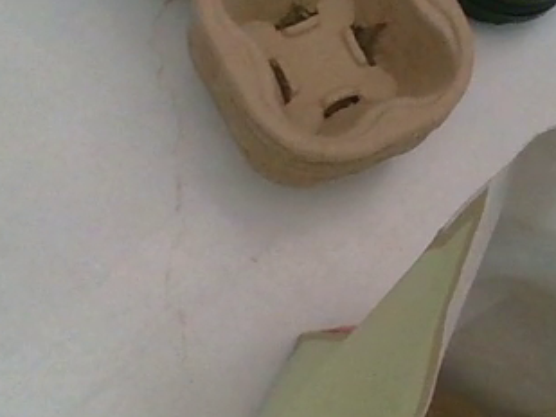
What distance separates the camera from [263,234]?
1.153 feet

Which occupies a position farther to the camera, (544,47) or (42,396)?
(544,47)

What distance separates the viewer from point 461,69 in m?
0.299

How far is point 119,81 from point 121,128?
24mm

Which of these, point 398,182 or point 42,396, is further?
point 398,182

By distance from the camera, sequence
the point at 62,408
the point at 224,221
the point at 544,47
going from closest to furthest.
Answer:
the point at 62,408
the point at 224,221
the point at 544,47

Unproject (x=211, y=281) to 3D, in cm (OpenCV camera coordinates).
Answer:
(-3.1, 3.5, 34.2)

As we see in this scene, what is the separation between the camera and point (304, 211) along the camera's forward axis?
0.357 metres

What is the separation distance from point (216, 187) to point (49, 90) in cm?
9.0

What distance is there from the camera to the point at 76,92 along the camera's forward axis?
1.169 feet

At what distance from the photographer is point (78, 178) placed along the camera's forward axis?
34.6 centimetres

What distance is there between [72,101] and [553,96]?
0.257 meters

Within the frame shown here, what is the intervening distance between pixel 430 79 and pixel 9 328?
21.5cm

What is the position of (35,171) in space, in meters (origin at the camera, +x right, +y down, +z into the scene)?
(-0.111, -0.016, 0.344)

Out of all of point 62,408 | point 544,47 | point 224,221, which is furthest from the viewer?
point 544,47

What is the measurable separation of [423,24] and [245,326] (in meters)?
0.160

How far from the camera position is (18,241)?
13.20 inches

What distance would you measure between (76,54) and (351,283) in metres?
0.173

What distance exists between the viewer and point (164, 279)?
340 mm

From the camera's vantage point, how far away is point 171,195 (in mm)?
350

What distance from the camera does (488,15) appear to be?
37.8cm

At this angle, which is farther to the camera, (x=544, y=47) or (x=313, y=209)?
(x=544, y=47)

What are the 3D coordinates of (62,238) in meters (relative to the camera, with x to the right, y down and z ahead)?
(-0.098, 0.014, 0.338)
